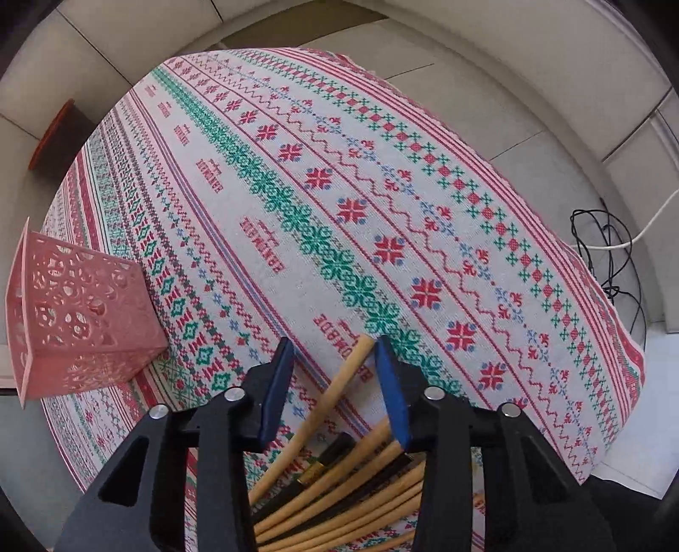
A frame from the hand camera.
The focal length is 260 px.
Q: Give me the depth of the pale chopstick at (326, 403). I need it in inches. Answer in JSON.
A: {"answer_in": 4.6}
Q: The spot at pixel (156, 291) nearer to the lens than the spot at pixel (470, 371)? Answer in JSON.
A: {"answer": false}
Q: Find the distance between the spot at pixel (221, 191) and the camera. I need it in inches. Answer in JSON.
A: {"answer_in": 5.9}
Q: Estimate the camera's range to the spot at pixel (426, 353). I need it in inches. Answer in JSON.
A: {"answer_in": 4.7}
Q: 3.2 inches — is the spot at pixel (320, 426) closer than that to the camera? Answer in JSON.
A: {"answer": false}
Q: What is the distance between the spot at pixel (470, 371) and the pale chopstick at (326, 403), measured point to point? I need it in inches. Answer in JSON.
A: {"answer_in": 2.9}
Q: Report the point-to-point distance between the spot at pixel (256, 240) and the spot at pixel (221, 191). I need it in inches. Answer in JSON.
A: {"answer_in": 1.9}
